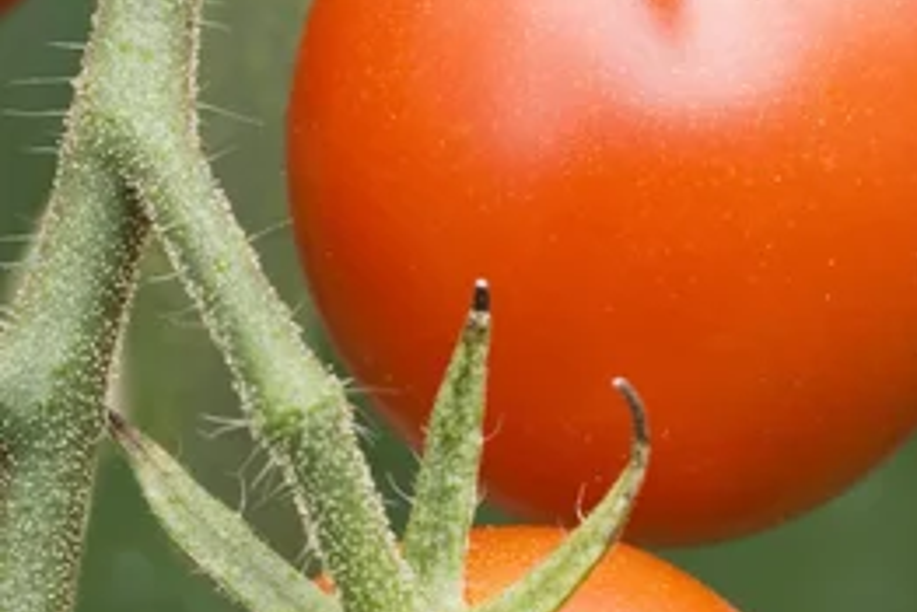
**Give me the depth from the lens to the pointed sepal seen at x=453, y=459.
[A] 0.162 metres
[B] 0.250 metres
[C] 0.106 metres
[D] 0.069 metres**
[B]

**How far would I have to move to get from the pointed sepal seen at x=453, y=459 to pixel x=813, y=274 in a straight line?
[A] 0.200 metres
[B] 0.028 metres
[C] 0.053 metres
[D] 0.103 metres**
[B]

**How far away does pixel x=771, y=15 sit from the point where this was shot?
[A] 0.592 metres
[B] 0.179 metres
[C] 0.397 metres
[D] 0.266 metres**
[D]

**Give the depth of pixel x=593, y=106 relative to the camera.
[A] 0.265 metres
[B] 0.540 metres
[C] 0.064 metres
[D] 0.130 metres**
[A]

